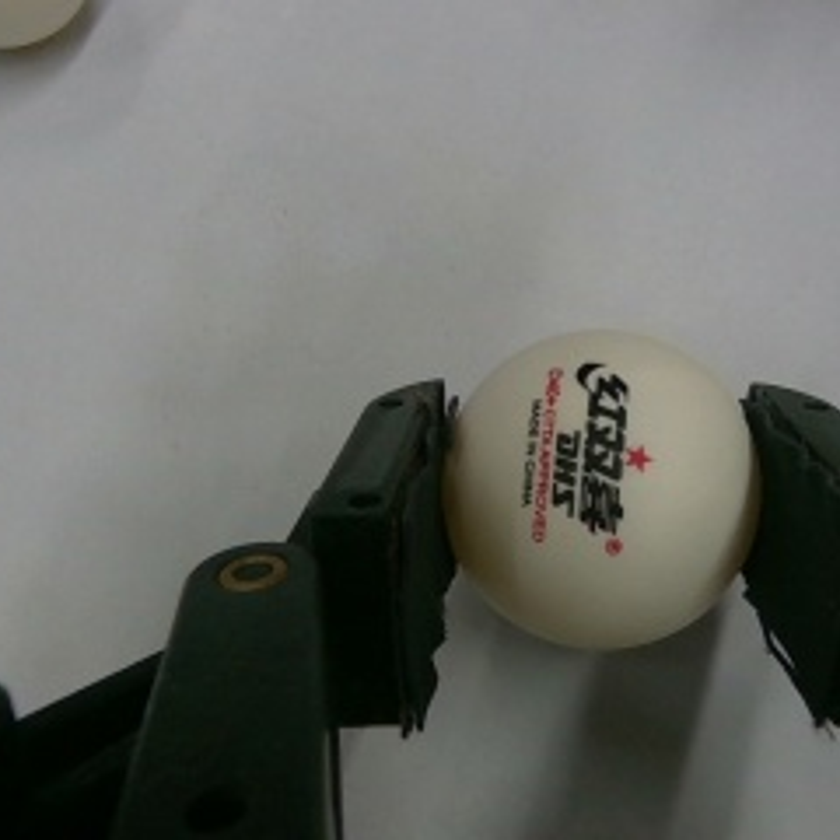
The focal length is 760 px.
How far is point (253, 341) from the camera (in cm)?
12.7
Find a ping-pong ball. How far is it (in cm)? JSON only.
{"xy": [600, 477], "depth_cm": 6.9}
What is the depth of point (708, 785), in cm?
10.5
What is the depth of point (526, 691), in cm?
10.9
